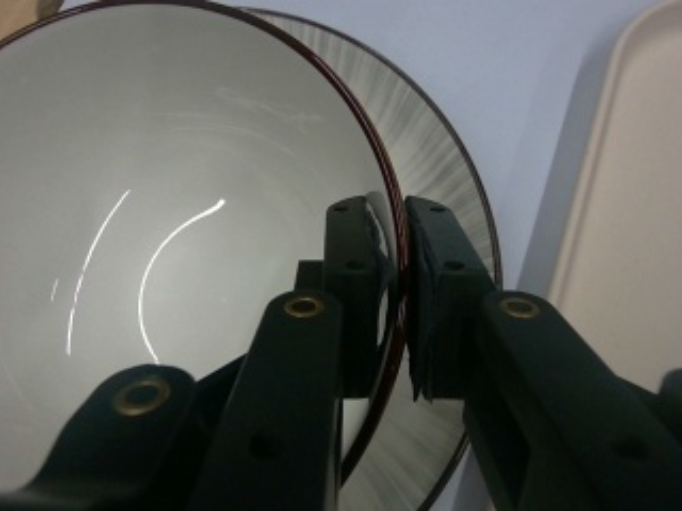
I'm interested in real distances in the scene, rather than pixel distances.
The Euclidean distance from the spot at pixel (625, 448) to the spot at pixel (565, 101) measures 0.149 m.
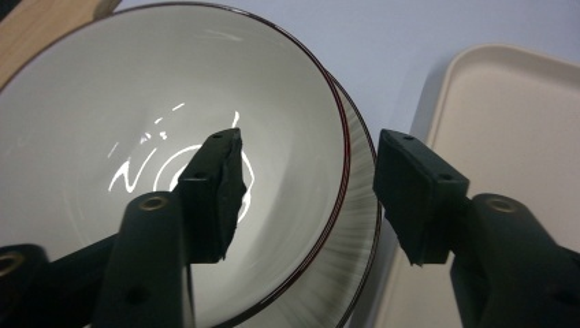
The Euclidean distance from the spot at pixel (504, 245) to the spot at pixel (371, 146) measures 0.079 m.
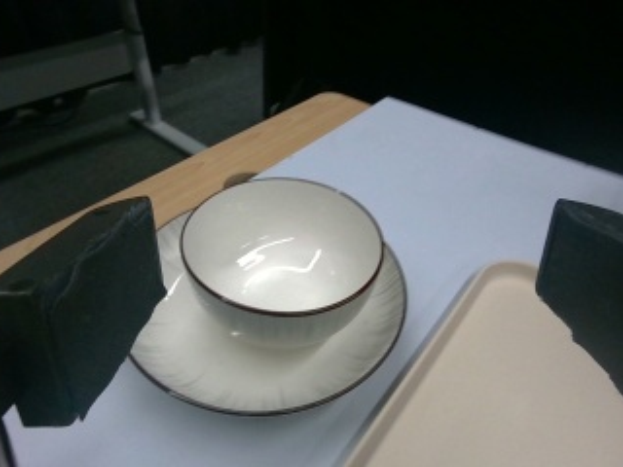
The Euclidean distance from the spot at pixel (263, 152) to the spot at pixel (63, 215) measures 1.222 m.
